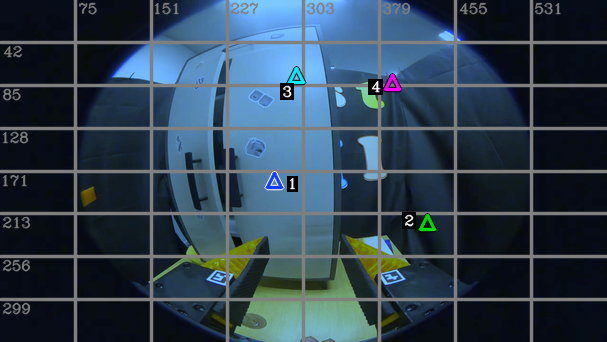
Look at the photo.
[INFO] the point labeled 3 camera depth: 0.272 meters.
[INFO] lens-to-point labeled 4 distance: 0.818 meters.
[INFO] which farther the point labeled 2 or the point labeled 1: The point labeled 2.
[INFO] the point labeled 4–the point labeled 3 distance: 1.060 meters.
